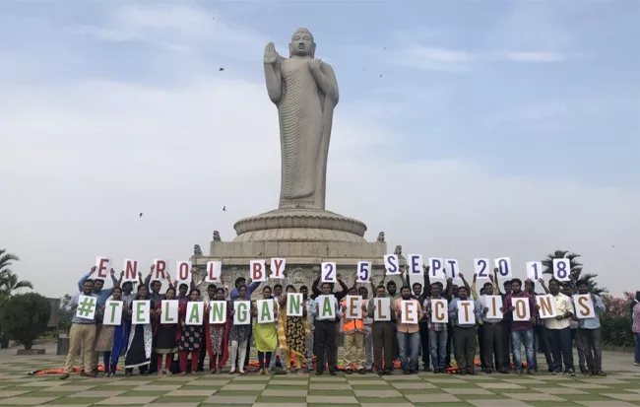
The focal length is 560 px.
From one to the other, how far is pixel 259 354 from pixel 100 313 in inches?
121

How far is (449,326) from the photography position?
36.7 ft

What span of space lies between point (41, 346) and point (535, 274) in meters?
19.1

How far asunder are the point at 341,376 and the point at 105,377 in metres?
4.20

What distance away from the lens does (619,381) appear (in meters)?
9.32

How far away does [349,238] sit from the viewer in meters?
23.0

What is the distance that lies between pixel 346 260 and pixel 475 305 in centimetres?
1041

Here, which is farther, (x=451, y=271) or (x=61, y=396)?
(x=451, y=271)

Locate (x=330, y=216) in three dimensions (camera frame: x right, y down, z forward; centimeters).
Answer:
(44, 54, 2353)

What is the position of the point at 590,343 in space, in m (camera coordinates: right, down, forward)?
(5.01, 2.59, 10.33)

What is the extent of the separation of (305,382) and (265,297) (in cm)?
230

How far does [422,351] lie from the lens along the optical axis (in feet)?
39.3

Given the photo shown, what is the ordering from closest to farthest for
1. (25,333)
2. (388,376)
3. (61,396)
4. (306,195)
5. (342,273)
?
(61,396) < (388,376) < (25,333) < (342,273) < (306,195)

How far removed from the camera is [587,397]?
24.5ft

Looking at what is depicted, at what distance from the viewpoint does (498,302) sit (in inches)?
423

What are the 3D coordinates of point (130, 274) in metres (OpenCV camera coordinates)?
(-3.91, 1.46, 11.51)

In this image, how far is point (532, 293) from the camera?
37.3ft

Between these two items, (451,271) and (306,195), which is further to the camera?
(306,195)

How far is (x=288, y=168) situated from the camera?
86.1 ft

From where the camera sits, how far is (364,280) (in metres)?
12.2

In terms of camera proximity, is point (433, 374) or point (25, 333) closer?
point (433, 374)

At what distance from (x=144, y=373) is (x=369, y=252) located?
12.8 metres

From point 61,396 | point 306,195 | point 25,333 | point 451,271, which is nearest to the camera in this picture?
point 61,396
